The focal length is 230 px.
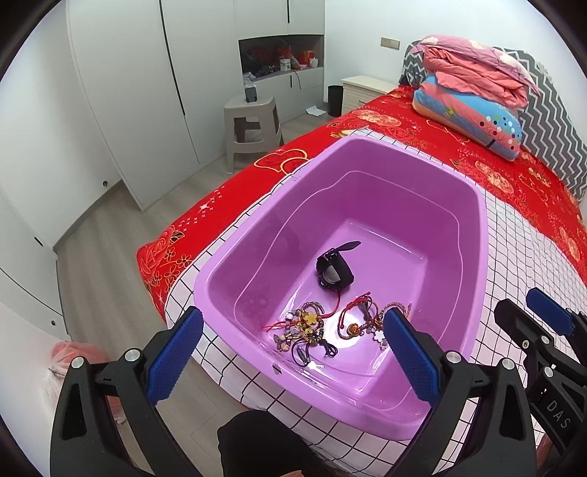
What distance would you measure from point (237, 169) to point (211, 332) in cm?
128.0

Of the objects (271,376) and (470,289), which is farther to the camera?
(470,289)

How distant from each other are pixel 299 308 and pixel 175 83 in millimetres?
1386

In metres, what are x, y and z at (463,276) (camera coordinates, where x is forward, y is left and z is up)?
(0.213, -0.203, -0.038)

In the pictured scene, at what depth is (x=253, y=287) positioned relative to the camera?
27.0 centimetres

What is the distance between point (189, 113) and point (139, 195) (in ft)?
2.029

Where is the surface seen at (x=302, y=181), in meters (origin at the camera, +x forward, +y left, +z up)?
(0.272, -0.010, 0.079)

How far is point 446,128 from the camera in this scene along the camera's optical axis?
819mm

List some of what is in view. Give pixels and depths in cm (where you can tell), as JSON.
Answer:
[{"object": "grey stool", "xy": [253, 125]}, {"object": "red floral sheet", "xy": [514, 180]}, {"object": "black watch", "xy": [334, 273], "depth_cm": 34.9}, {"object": "purple plastic tub", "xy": [473, 228], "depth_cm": 23.2}]

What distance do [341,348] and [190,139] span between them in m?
1.489

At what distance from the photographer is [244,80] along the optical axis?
1.315m

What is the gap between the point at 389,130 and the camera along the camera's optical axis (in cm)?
74.5

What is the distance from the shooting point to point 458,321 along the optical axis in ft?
0.563

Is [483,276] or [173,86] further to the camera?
[173,86]

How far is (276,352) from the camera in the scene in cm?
31.5

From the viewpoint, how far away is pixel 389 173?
345 millimetres

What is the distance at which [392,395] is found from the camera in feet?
0.660

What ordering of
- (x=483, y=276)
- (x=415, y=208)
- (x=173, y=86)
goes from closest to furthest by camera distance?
(x=483, y=276), (x=415, y=208), (x=173, y=86)
